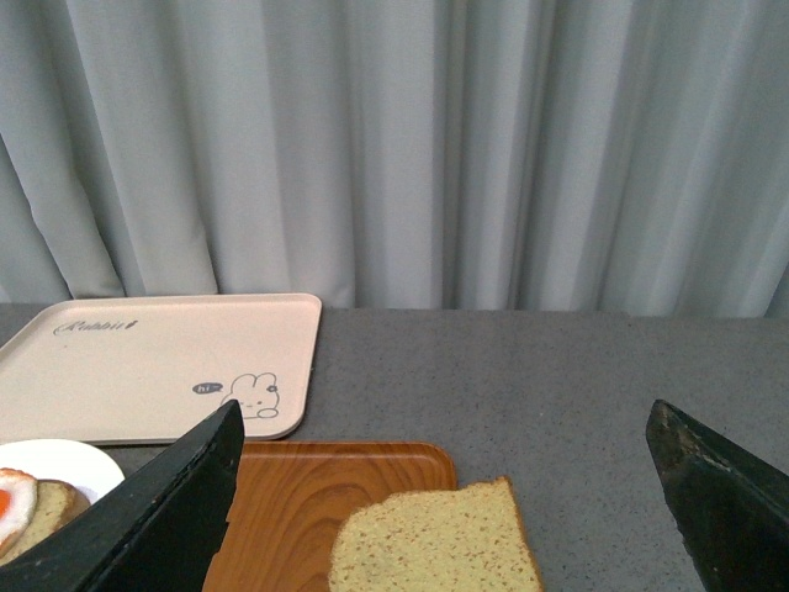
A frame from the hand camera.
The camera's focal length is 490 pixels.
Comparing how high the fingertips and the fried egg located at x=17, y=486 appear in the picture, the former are higher.
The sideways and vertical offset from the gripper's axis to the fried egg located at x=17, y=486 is 29.9 centimetres left and 24.1 centimetres down.
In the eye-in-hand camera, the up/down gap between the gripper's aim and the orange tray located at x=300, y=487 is 28.3 centimetres down.
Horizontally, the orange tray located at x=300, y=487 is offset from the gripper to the left.
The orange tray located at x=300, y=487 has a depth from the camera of 42.5 centimetres.
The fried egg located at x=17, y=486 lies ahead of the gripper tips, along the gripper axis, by 17.6 centimetres.
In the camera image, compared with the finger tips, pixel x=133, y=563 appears lower.
